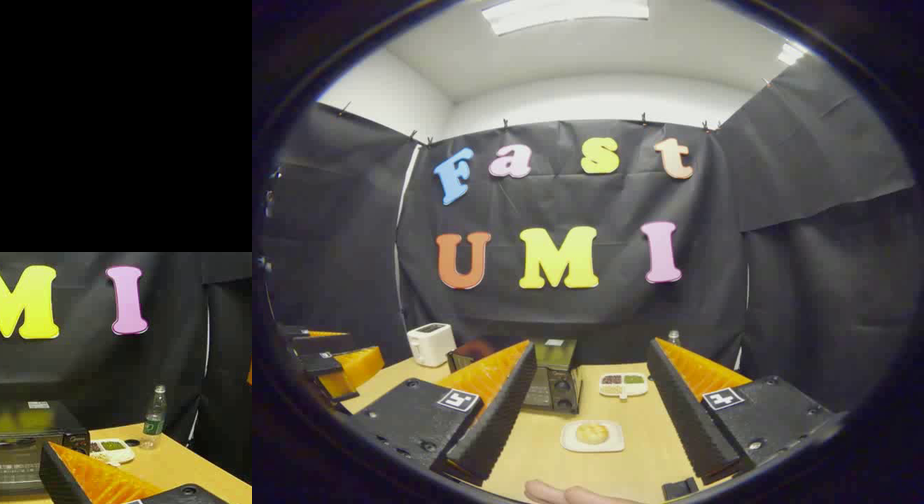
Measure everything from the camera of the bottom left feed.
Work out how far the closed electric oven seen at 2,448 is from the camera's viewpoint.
41.1 centimetres
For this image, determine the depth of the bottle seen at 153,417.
73.1 centimetres
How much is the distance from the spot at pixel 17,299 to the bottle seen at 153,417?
57.7 centimetres
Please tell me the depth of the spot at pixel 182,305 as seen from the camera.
107.0 centimetres
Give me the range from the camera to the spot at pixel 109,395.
98.9 centimetres
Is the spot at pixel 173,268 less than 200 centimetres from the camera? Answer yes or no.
yes
